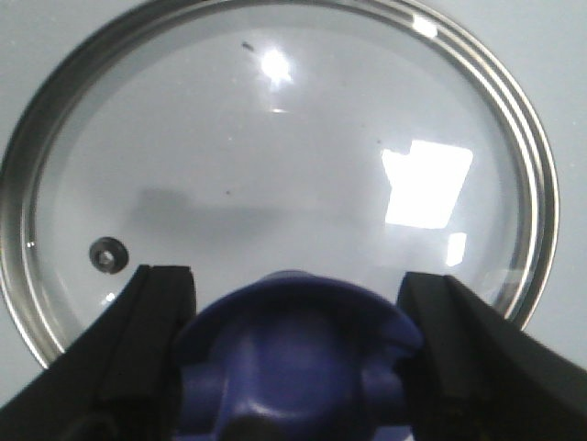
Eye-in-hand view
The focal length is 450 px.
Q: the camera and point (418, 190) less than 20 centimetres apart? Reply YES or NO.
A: YES
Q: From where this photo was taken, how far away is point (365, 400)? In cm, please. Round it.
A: 10 centimetres
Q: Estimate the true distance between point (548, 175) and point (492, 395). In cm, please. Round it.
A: 9 centimetres
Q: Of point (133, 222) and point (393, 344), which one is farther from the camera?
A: point (133, 222)
